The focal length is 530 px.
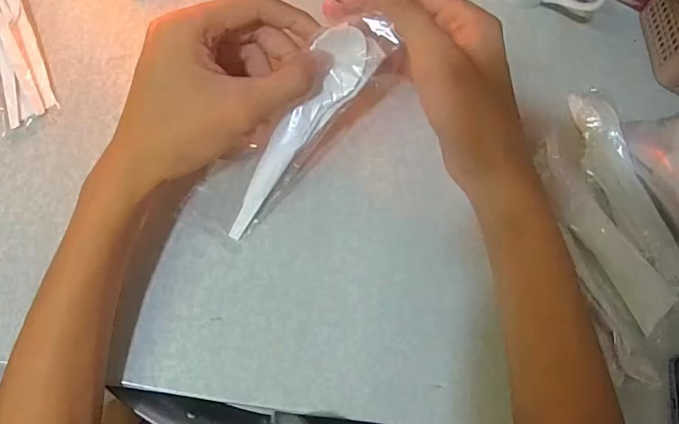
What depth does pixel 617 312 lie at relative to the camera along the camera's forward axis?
13.88 inches

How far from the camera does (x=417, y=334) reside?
0.34 metres

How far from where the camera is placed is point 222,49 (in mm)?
298

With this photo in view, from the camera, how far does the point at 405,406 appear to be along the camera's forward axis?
12.59 inches

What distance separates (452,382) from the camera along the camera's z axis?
0.33m

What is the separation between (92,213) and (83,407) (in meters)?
0.11

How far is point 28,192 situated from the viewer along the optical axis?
0.32 m

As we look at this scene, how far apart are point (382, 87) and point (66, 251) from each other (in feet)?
0.80

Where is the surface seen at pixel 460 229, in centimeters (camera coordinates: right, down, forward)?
(8.4, 1.0, 36.2)

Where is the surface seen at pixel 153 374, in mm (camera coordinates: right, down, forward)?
(-115, 99, 300)

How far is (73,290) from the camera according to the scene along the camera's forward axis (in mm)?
256

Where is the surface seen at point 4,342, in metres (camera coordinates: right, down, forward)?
(-0.222, 0.078, 0.289)

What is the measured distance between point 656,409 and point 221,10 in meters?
0.40

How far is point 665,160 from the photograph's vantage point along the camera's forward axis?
1.199ft

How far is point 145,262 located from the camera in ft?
1.01
